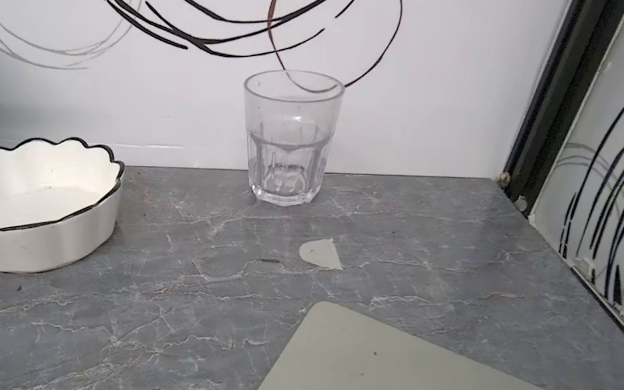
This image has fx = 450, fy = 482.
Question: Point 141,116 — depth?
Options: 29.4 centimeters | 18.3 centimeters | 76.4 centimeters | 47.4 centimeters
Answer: 47.4 centimeters

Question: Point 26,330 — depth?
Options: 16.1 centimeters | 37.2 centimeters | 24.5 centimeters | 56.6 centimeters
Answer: 24.5 centimeters

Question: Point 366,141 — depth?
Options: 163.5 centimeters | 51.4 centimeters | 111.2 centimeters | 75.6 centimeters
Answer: 51.4 centimeters

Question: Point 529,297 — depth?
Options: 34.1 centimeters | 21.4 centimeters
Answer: 34.1 centimeters

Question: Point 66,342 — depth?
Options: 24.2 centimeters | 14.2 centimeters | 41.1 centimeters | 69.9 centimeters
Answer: 24.2 centimeters

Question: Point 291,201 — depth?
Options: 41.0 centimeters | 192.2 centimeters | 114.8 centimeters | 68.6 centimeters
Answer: 41.0 centimeters

